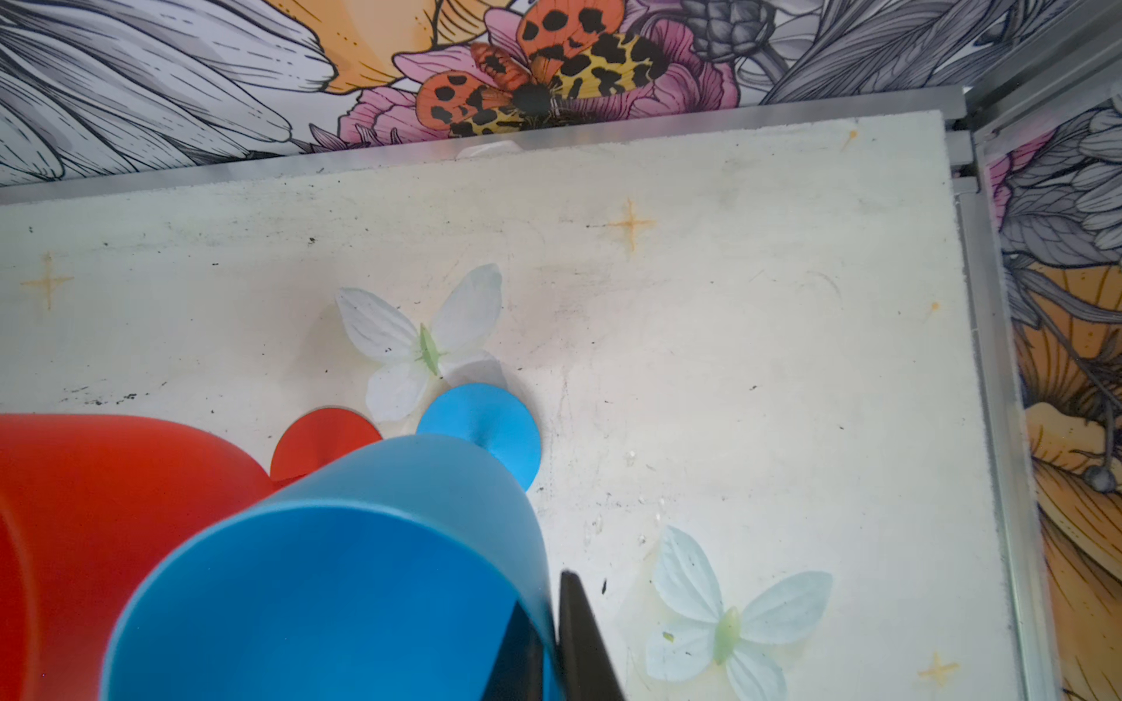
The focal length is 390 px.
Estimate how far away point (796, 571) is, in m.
0.23
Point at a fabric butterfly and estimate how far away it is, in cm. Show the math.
Location: (586, 62)
Opposite edges: (432, 128), (618, 28)
Span in the image = sqrt((618 - 432)**2 + (128 - 28)**2) = 211 px
Real span ~ 12.6 cm
Distance = focal length * real span / span in the image = 390 * 12.6 / 211 = 23.3 cm
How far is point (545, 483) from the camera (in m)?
0.24
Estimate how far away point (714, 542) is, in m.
0.23
